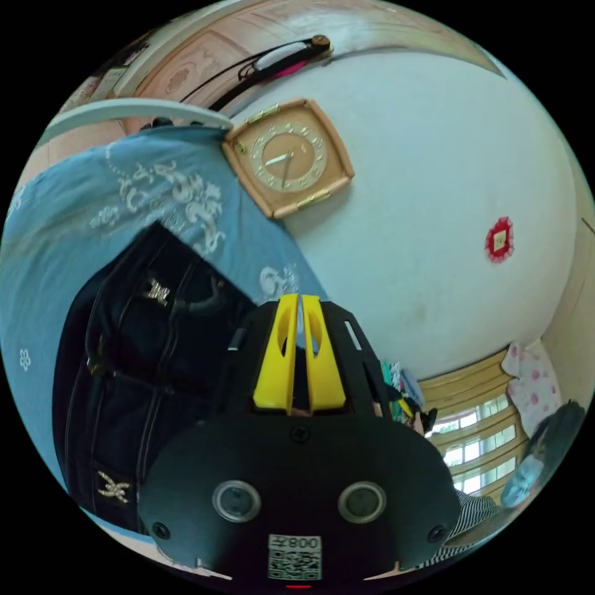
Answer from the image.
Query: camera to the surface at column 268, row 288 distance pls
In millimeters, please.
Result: 598 millimeters
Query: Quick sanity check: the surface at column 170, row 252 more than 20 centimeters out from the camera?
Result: Yes
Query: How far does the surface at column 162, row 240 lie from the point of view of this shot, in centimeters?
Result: 27.1 centimeters
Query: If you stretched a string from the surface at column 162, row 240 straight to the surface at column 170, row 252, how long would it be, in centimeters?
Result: 3.3 centimeters
